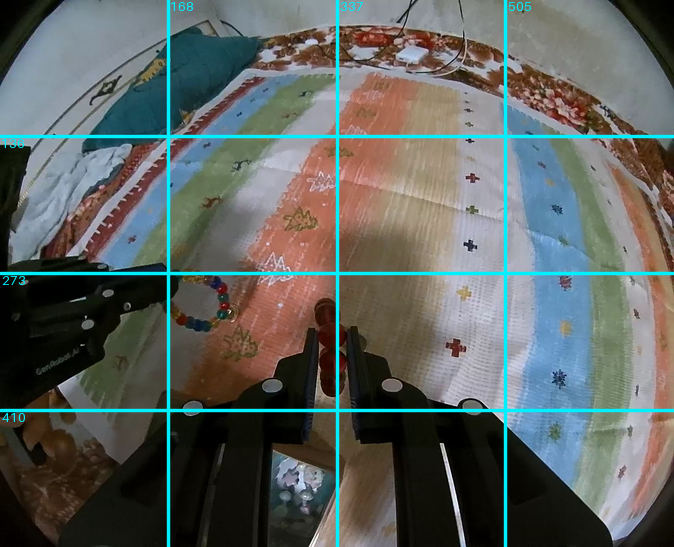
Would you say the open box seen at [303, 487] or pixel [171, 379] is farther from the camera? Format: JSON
{"value": "pixel [171, 379]"}
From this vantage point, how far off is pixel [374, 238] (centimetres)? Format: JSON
{"value_cm": 27.1}
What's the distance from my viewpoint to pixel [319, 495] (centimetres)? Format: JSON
{"value_cm": 15.5}
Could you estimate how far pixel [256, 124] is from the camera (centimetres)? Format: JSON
{"value_cm": 41.6}
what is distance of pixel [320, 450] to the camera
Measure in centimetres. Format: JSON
{"value_cm": 18.1}
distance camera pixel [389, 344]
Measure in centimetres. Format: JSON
{"value_cm": 21.9}
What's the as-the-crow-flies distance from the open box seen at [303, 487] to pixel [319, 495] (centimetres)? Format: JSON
{"value_cm": 1.5}
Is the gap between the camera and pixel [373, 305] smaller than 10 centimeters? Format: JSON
{"value": false}
